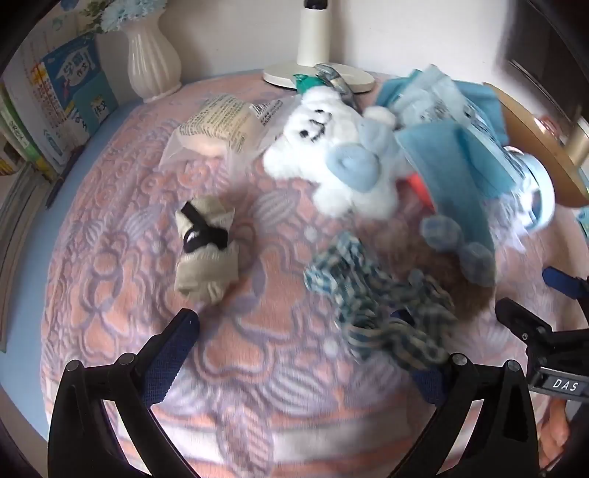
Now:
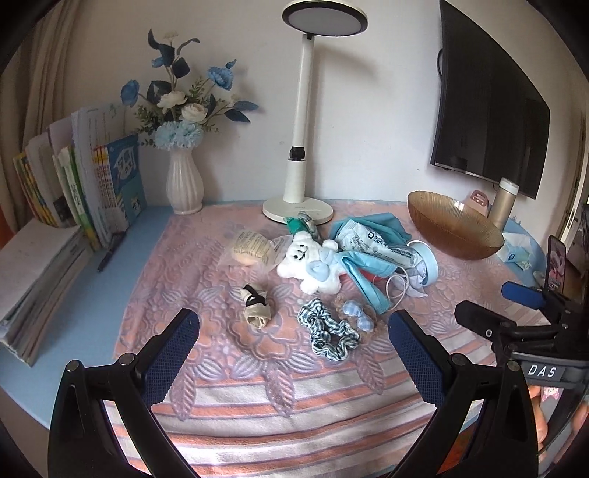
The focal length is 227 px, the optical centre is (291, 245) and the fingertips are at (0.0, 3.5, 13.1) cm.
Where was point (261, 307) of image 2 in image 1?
[209, 258]
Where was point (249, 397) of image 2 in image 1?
[188, 448]
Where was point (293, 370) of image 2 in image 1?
[275, 408]
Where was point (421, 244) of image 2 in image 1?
[529, 157]
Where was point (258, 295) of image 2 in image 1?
[207, 225]
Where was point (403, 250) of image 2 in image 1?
[513, 159]
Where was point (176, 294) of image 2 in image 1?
[100, 228]
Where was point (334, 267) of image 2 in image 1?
[391, 161]
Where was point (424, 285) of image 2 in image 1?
[530, 232]
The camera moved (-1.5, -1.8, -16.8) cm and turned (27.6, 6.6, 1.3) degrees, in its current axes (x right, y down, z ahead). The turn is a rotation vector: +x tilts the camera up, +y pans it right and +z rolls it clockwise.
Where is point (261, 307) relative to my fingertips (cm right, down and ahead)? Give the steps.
Match in image 1: (209, 258)
Lens distortion: small
With the camera's turn undone = (209, 258) rotated by (-27.6, -6.6, -1.3) degrees = (162, 388)
Disparity in x = 162 - 261 = -99 px
Pixels from centre = 162 - 291 = -129 px
Depth = (focal length * move right - pixels from centre * move ahead) / disparity = (227 * (-1.5) - (-129) * (-16.8)) / (-99) = (-340.5 - 2167.2) / (-99) = -2507.7 / (-99) = 25.3 cm
Right of the camera: about -3.5 cm
Down from the camera: about 7.2 cm
Offset = (right, down, depth) - fingertips = (-3.5, 7.2, 25.3) - (0.0, 3.5, 13.1) = (-3.5, 3.7, 12.2) cm
If I closed now, would that point be between the fingertips? no
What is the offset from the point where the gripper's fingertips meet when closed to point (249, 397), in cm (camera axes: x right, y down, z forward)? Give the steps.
Match in image 1: (188, 448)
Lens distortion: too large to triangulate
Estimated depth: about 17.8 cm
Right of the camera: about -4.1 cm
Down from the camera: about 14.5 cm
Offset = (right, down, depth) - fingertips = (-4.1, 14.5, 17.8) - (0.0, 3.5, 13.1) = (-4.1, 11.0, 4.7) cm
If I closed now, would that point be between the fingertips? no
